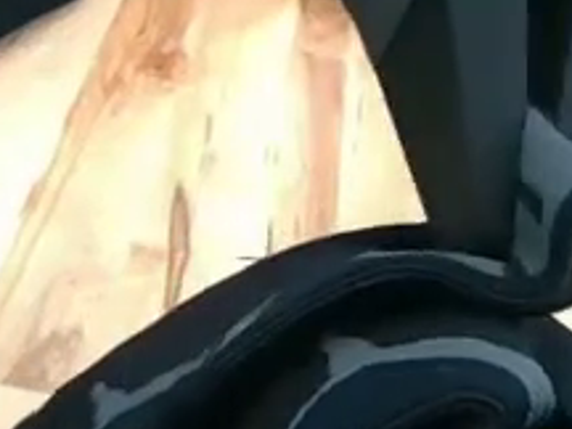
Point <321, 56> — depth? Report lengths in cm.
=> 52.3 cm.
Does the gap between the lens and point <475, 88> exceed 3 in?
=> Yep
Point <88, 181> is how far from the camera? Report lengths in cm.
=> Around 40.0 cm.
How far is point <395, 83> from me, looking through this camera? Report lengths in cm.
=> Roughly 10.9 cm.
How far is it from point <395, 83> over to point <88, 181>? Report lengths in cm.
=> Roughly 30.7 cm in a straight line.
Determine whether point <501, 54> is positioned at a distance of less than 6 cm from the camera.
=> Nope
